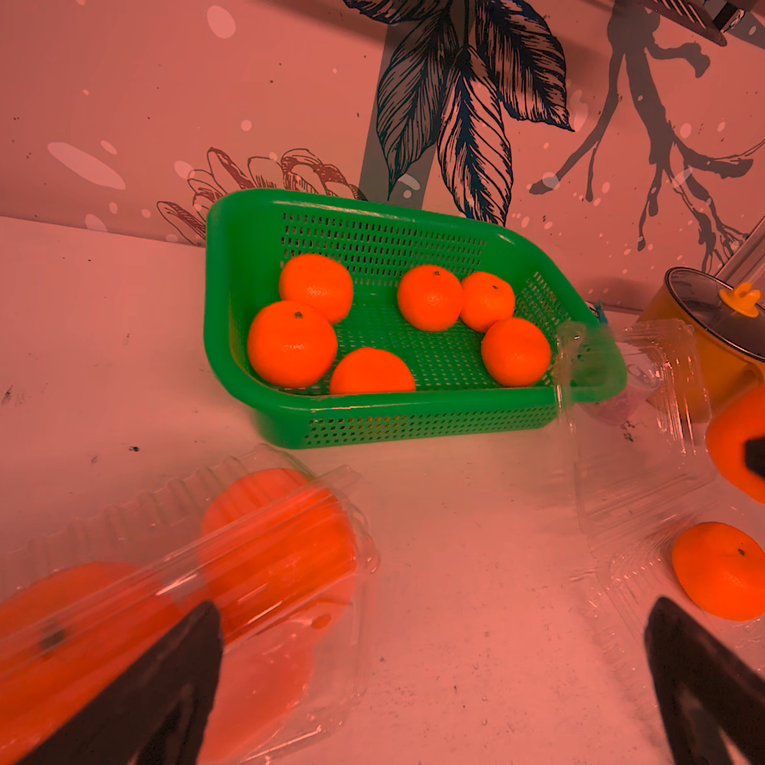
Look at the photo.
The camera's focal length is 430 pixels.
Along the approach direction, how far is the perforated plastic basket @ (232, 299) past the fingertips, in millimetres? about 253 mm
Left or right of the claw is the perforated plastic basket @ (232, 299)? left
